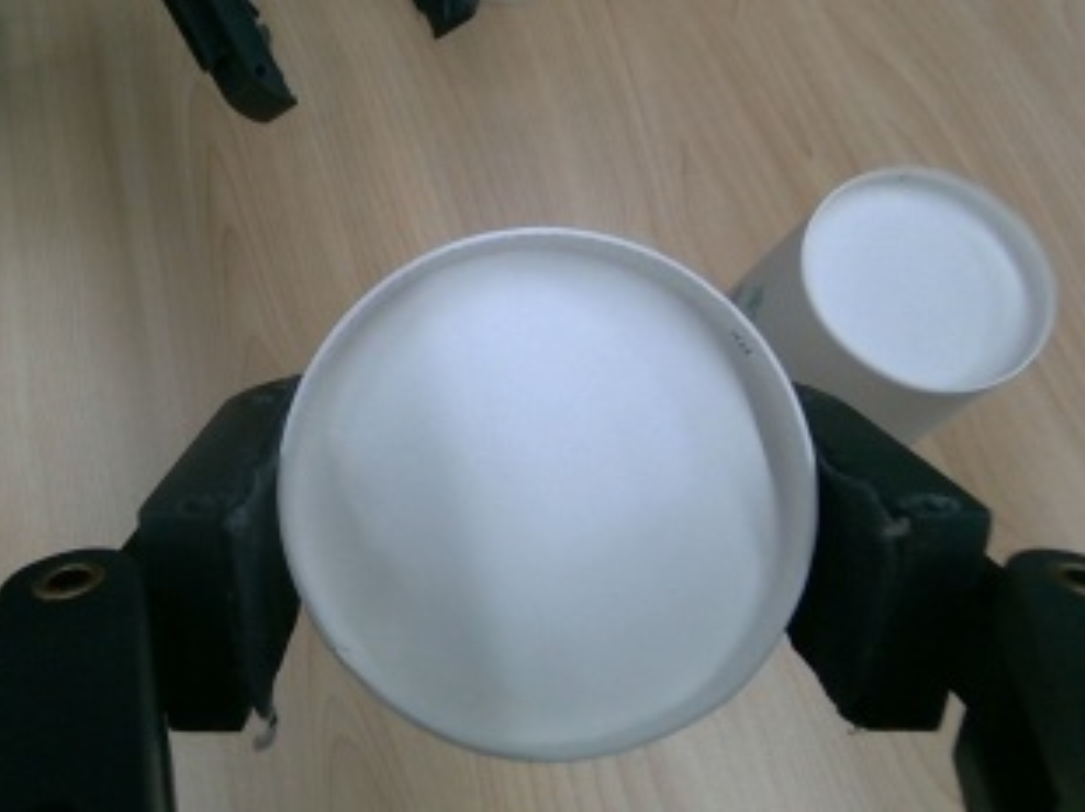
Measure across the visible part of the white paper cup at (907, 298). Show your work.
True size ~ 5.1 cm
Edges: (819, 205), (990, 386)
Size in the image = sqrt((990 - 819)**2 + (386 - 205)**2) = 249 px
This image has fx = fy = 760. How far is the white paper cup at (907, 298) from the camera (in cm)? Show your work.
Distance = focal length * true size / size in the image = 760 * 5.1 / 249 = 15.6 cm
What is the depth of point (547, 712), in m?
0.076
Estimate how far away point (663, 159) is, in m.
0.375
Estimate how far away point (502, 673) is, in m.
0.077
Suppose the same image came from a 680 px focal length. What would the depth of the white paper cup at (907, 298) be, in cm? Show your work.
Distance = focal length * true size / size in the image = 680 * 5.1 / 249 = 13.9 cm
